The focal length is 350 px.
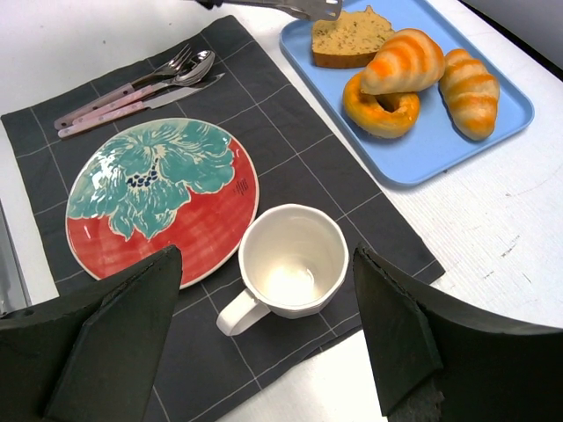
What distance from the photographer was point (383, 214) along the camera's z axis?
15.23 inches

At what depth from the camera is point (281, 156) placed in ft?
1.39

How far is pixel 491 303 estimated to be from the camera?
346 millimetres

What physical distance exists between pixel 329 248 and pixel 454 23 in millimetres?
434

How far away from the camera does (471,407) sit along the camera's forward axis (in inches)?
2.69

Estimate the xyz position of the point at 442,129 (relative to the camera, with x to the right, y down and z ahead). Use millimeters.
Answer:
(200, -108, 426)

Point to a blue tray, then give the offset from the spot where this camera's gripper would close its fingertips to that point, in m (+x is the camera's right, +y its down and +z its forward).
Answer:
(422, 151), offset (0.177, -0.095, 0.266)

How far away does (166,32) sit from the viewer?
52.5 centimetres

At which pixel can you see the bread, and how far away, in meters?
(350,37), 0.462 meters

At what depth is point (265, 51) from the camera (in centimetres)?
49.8

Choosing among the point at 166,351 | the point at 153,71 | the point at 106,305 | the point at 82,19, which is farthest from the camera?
the point at 82,19

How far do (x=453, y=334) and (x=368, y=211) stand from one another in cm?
32.6

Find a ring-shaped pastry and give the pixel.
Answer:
(378, 110)

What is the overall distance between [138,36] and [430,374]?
60.3cm

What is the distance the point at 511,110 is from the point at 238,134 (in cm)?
35.0

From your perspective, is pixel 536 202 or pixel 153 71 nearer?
pixel 536 202

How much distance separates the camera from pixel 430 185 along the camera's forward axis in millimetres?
401

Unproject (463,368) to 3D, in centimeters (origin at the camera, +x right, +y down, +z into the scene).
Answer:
(3.6, 3.0, 6.7)

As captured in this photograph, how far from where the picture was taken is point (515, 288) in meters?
0.35

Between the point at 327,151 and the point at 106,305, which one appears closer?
the point at 106,305
